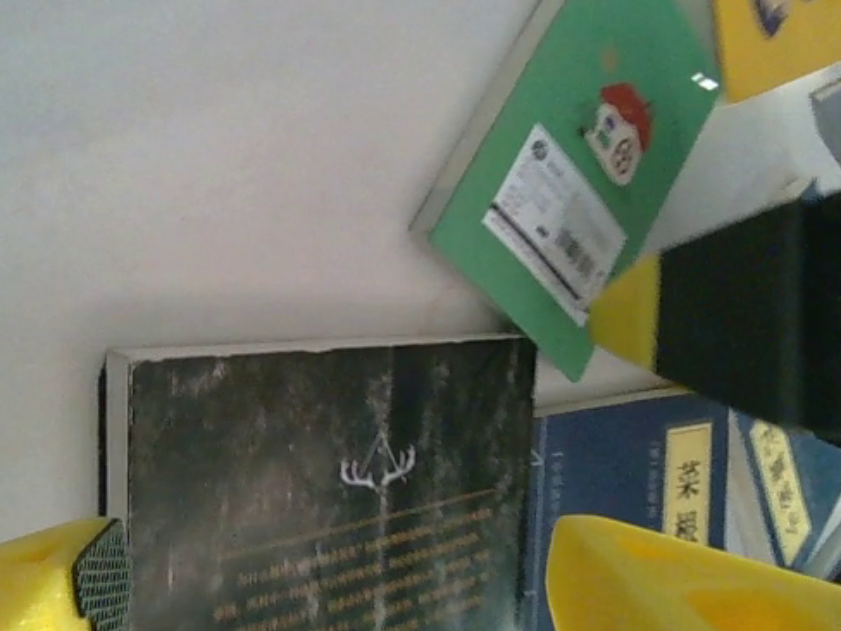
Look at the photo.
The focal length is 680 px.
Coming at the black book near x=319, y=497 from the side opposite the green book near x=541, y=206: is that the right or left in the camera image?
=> left
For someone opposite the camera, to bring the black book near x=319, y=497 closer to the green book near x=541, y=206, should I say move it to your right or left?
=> left
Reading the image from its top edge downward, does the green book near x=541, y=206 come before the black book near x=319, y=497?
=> yes
